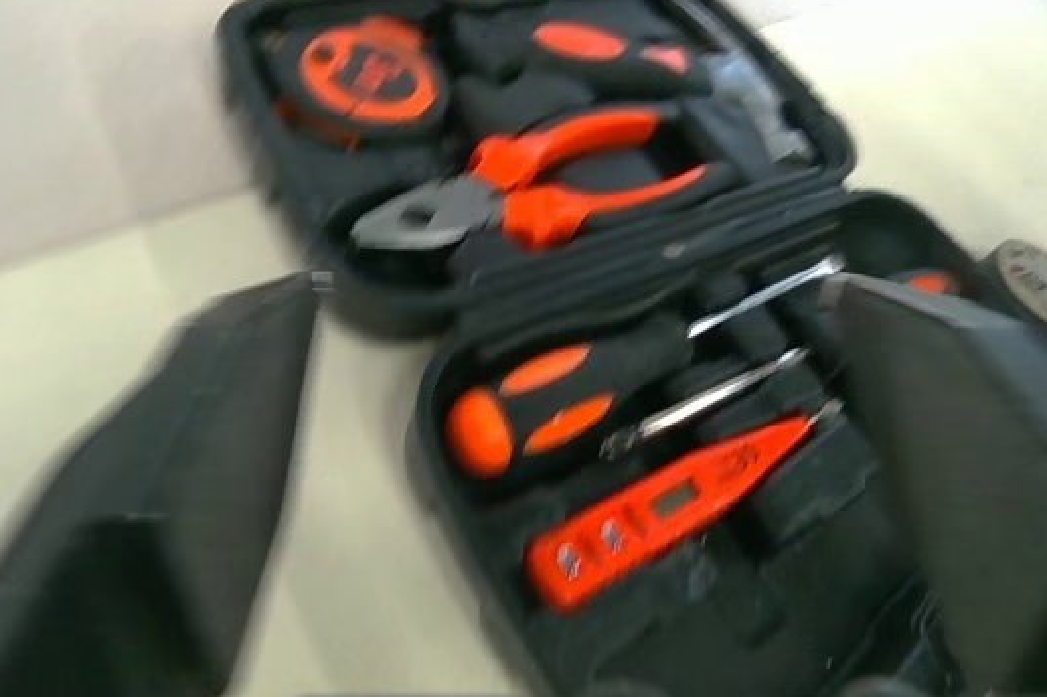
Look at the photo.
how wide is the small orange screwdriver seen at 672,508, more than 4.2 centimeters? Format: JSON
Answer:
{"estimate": false}
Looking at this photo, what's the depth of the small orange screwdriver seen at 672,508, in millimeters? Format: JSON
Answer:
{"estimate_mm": 203}
